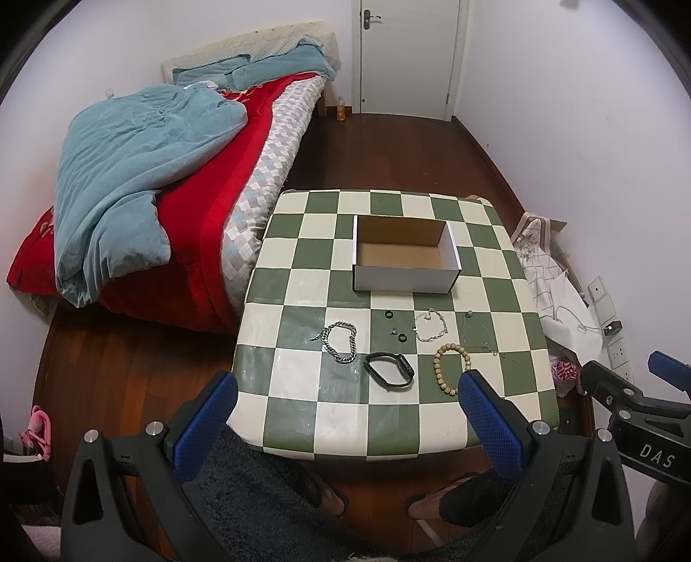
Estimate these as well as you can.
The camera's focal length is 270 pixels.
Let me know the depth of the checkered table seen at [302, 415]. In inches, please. 13.8
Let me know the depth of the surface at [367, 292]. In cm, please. 46.5
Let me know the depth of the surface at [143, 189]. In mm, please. 476
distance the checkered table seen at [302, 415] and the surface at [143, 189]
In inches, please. 25.0
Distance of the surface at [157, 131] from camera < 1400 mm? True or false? true
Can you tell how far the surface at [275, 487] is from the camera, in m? 0.281
